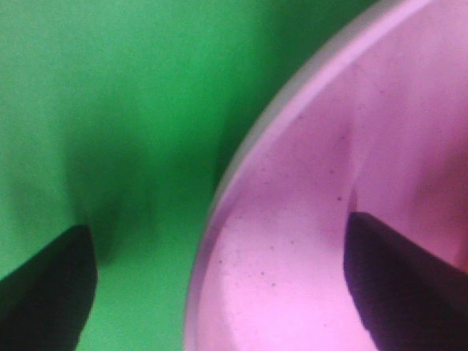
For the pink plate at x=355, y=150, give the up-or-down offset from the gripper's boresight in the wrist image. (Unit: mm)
Up by 31 millimetres

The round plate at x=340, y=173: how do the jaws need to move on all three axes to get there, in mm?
Right by 36 millimetres; up by 24 millimetres; forward by 1 millimetre

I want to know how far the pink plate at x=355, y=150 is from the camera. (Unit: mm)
About 111 millimetres

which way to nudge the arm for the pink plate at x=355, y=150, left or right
Right

